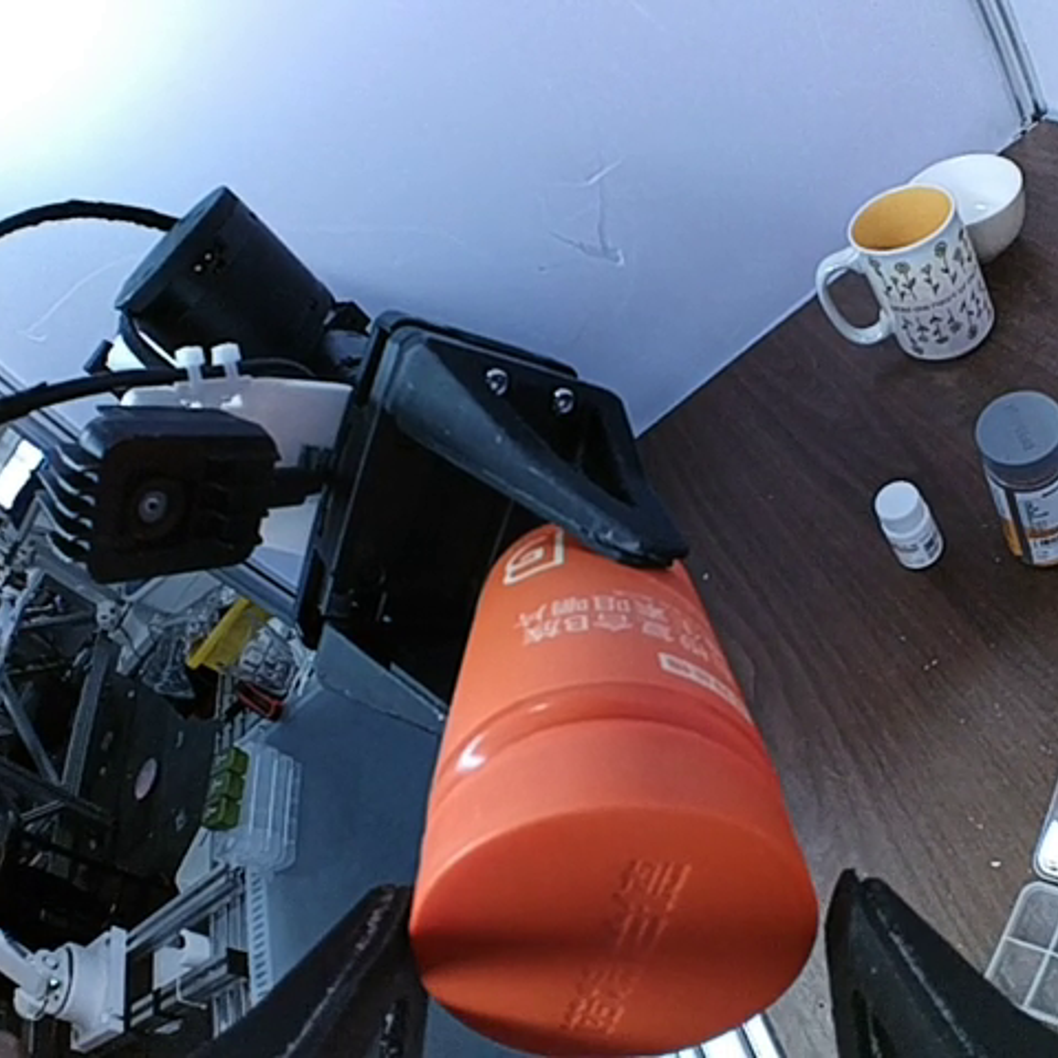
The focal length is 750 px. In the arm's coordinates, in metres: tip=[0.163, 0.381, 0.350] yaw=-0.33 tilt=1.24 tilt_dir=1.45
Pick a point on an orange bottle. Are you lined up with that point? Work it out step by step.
Orange bottle: pixel (616, 902)
Spot straight below the gripper: (626, 923)
Offset right in the picture ≈ 0.008 m
Offset up in the picture ≈ -0.002 m
Picture right, in the arm's axes = (cos(yaw), sin(yaw)) = (cos(-0.33), sin(-0.33)) = (0.946, -0.324)
Picture up, in the arm's axes = (-sin(yaw), cos(yaw)) = (0.324, 0.946)
Move = offset right × picture right + offset up × picture up = 0.008 × (0.946, -0.324) + (-0.002) × (0.324, 0.946) = (0.007, -0.004) m
Target = tip + move = (0.163, 0.381) + (0.007, -0.004) = (0.170, 0.377) m
Length of the move = √(0.007² + (-0.004)²) = 0.008 m
Lined up (within 0.02 m)? 0.008 < 0.02, so yes
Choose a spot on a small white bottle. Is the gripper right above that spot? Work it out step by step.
Small white bottle: pixel (904, 519)
Spot straight below the gripper: (626, 923)
Offset right in the picture ≈ 0.036 m
Offset up in the picture ≈ 0.279 m
Picture right, in the arm's axes = (cos(yaw), sin(yaw)) = (cos(-0.33), sin(-0.33)) = (0.946, -0.324)
Picture up, in the arm's axes = (-sin(yaw), cos(yaw)) = (0.324, 0.946)
Move = offset right × picture right + offset up × picture up = 0.036 × (0.946, -0.324) + 0.279 × (0.324, 0.946) = (0.124, 0.252) m
Target = tip + move = (0.163, 0.381) + (0.124, 0.252) = (0.287, 0.633) m
Length of the move = √(0.124² + 0.252²) = 0.281 m
Lined up (within 0.02 m)? 0.281 ≥ 0.02, so no
